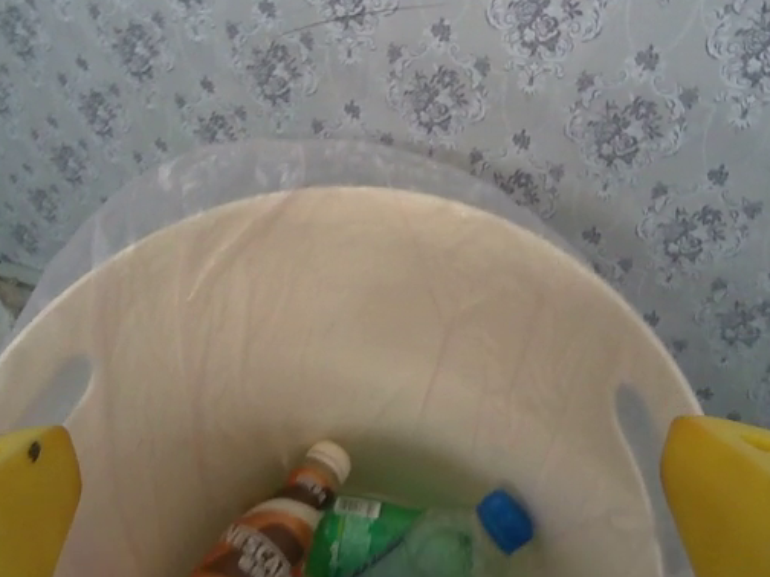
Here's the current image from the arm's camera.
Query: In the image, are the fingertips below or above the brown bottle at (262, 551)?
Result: In the image, the fingertips are above the brown bottle at (262, 551).
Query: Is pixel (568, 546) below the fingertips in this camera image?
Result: Yes.
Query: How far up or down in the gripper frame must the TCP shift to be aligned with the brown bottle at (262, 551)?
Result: Shift 9.7 in down.
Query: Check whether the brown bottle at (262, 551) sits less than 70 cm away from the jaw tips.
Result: yes
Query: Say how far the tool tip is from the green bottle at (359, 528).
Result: Something like 13.9 in.
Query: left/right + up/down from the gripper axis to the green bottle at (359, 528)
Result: Shift 0.1 in left and 11.3 in down.
